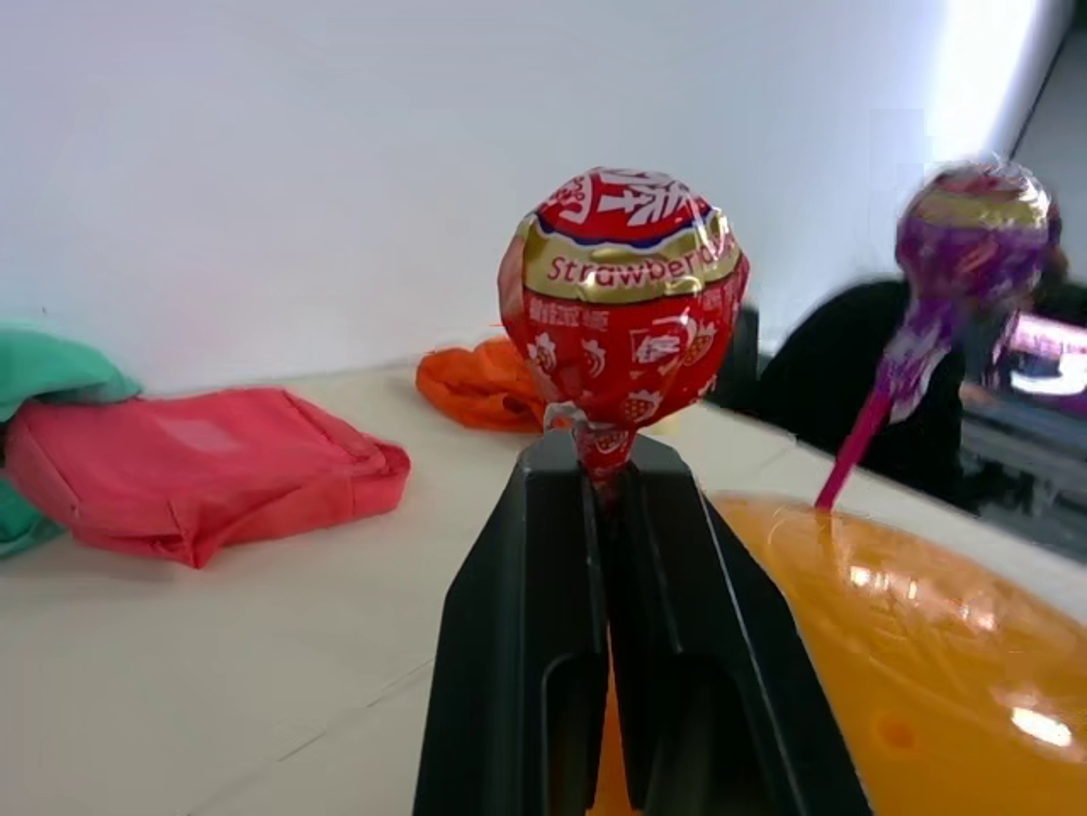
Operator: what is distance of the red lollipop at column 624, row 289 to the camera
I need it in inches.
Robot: 2.7
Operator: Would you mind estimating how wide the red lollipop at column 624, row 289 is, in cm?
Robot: 2.8
